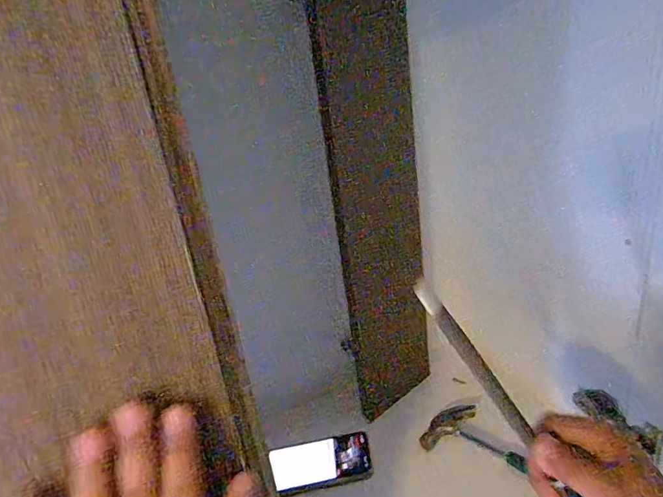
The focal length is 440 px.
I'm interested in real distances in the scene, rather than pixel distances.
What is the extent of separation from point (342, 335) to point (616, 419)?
1.256 ft

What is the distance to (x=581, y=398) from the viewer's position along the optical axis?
22.52 inches

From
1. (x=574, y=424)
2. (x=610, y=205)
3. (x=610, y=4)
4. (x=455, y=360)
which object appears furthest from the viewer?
(x=455, y=360)

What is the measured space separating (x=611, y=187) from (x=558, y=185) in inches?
3.54

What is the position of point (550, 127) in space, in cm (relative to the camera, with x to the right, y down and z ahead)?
(29.4, -16.2, 54.6)

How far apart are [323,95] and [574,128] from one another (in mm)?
319

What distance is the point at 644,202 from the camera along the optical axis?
419mm

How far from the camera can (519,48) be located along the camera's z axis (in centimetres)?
55.6

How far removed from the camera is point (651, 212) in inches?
16.24

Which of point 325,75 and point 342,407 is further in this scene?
point 342,407

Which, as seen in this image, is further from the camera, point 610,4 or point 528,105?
point 528,105

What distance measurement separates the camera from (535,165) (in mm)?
584

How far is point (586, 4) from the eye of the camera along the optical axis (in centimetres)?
45.1

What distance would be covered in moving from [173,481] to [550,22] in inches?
23.39

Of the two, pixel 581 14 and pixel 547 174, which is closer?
pixel 581 14

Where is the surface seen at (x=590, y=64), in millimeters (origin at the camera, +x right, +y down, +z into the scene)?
(301, -213, 465)

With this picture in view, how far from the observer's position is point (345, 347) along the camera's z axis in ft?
2.084

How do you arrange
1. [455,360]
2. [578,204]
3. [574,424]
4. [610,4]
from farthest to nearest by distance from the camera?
1. [455,360]
2. [574,424]
3. [578,204]
4. [610,4]

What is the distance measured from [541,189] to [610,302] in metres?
0.176

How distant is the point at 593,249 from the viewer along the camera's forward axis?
1.696ft

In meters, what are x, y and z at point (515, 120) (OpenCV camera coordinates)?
(0.267, -0.184, 0.596)

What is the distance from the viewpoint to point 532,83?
21.89 inches

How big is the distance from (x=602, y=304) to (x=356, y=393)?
354 millimetres
